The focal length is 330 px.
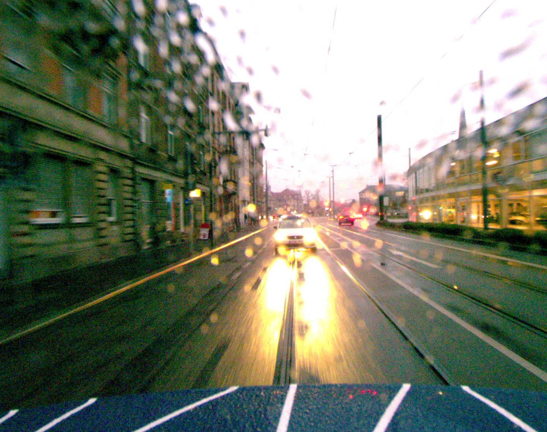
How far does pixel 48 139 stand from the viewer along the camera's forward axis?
32.2 ft

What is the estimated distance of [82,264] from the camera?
431 inches

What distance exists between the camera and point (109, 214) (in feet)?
44.5

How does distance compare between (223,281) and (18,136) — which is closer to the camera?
(18,136)

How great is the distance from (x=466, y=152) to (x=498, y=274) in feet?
70.2

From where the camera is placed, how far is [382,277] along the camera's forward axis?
8.24m

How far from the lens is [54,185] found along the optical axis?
10364 mm

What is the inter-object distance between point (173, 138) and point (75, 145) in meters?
9.13

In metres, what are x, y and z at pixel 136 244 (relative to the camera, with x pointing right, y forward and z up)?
(-5.70, 14.46, -1.21)

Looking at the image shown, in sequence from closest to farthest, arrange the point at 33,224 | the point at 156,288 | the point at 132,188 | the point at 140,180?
the point at 156,288 < the point at 33,224 < the point at 132,188 < the point at 140,180

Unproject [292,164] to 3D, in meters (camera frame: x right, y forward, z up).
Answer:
(3.45, 57.78, 8.81)

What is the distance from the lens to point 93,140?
462 inches

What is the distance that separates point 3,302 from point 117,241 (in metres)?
6.12

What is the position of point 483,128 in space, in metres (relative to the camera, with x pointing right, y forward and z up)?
(13.98, 21.37, 5.79)

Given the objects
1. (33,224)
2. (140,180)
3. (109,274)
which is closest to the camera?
(33,224)

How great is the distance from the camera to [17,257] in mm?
8577

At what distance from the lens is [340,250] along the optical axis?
48.8 feet

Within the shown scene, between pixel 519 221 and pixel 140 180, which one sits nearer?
pixel 140 180

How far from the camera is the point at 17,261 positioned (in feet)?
28.1

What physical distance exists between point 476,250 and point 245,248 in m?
10.6

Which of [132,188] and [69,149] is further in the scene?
[132,188]

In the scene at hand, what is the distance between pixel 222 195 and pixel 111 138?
55.5ft

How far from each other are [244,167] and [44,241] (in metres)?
33.0
